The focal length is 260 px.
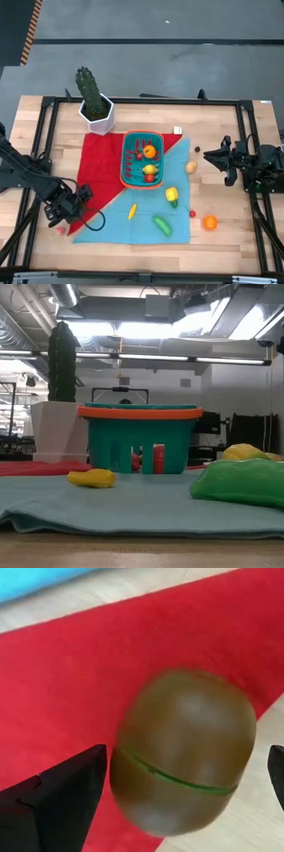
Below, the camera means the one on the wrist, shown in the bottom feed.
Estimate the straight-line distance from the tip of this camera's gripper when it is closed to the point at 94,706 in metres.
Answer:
0.05

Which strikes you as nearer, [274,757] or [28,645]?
[274,757]

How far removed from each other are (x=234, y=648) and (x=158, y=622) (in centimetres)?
3.4

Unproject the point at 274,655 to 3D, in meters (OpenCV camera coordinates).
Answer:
(0.055, -0.023, 0.101)

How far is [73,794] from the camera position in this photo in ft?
0.26

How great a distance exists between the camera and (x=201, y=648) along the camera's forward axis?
0.11m

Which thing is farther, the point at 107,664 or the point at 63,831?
the point at 107,664

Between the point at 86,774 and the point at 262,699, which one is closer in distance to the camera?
the point at 86,774

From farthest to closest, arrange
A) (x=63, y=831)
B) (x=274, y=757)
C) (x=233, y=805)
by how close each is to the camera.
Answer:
(x=233, y=805) > (x=274, y=757) > (x=63, y=831)

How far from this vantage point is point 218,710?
82 millimetres

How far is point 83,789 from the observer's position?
8.4 cm

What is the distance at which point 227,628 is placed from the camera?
0.10 m

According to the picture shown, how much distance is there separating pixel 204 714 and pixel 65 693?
7.2 centimetres

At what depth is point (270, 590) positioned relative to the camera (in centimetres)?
9.5

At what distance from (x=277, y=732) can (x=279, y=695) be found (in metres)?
0.02

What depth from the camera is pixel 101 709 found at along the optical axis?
0.12 metres

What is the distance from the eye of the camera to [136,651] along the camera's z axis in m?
0.11

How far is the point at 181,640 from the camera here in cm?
10.6

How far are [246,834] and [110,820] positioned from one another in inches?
2.80

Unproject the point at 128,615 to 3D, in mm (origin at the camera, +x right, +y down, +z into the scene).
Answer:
(-5, -40, 110)

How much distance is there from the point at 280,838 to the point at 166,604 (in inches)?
4.90

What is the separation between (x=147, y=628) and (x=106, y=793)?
85 mm

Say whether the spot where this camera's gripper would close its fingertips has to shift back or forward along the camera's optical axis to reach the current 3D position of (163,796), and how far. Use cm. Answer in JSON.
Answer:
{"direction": "back", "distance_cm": 2.5}

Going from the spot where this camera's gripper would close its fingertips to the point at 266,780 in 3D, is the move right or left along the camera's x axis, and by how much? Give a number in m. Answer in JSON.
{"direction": "right", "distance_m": 0.039}

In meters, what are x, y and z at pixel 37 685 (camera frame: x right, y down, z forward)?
(-0.050, -0.012, 0.127)

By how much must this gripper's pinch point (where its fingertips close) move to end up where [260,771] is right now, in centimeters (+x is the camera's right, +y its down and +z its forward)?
(3.6, 0.9, 0.8)

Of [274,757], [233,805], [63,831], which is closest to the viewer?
[63,831]
